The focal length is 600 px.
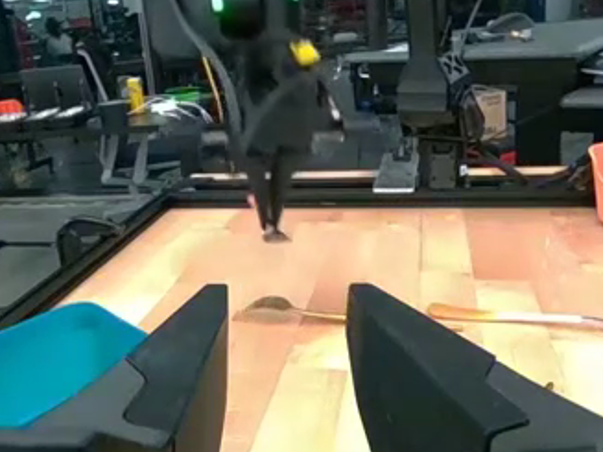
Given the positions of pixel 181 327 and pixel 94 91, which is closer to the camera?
pixel 181 327

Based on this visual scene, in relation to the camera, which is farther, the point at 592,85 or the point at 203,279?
the point at 592,85

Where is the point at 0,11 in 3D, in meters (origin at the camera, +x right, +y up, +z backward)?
(-1.821, 1.296, -3.367)

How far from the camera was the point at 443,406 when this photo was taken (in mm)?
71

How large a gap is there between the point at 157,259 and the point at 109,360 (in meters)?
0.218

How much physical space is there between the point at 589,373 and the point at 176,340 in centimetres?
40.5

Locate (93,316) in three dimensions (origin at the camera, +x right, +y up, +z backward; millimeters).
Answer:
(-160, -69, -444)

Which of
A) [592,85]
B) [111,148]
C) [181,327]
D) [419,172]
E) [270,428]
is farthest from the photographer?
[111,148]

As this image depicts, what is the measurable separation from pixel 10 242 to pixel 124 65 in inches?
48.50

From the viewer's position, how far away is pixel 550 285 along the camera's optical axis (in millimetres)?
541

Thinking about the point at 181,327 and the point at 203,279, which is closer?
the point at 181,327

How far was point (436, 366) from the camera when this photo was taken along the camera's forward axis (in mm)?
76

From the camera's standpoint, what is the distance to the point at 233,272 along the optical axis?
607 millimetres

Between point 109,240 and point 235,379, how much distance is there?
12.02 inches

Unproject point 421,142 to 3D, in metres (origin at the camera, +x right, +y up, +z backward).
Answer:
(0.142, 0.101, -0.744)

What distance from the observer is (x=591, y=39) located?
114.2 centimetres

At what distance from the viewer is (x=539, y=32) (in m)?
1.268

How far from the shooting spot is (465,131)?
28.02 inches

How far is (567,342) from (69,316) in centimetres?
36.5

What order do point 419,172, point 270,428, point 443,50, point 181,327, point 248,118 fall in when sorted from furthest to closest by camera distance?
point 419,172 > point 443,50 > point 248,118 > point 270,428 > point 181,327

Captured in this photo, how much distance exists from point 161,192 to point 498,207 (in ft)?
1.447

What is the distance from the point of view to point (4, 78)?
102.00 inches

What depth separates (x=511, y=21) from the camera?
1.238 m
